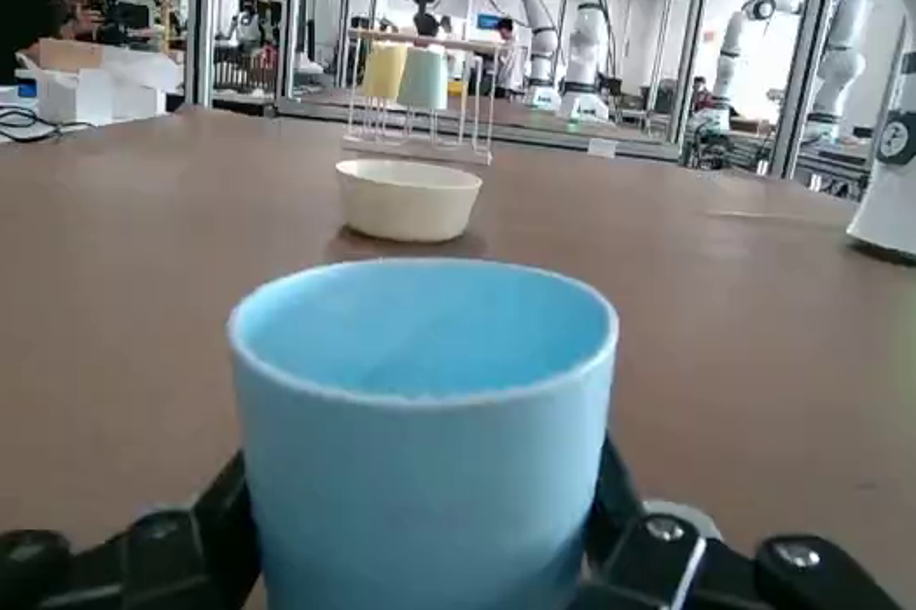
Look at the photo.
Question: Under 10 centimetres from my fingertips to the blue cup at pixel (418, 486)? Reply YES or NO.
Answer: YES.

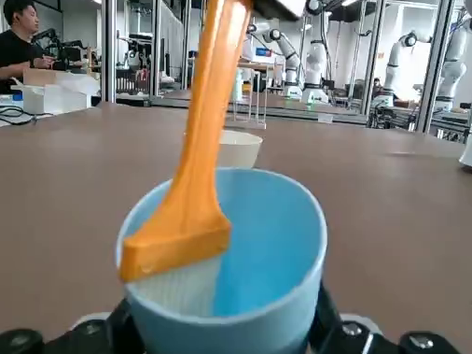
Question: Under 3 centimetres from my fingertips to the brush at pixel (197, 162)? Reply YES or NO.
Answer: NO.

